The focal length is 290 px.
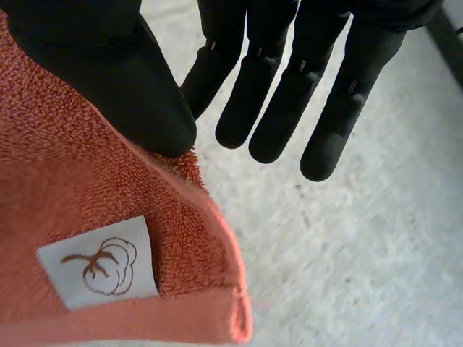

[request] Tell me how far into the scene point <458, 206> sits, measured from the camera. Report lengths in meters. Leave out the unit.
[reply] 0.595
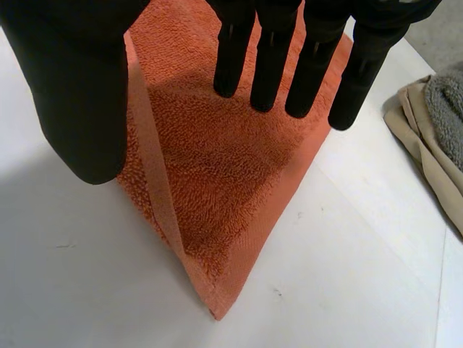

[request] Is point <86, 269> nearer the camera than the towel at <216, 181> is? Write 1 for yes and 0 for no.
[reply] 1
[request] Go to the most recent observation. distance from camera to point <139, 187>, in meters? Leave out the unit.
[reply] 0.138
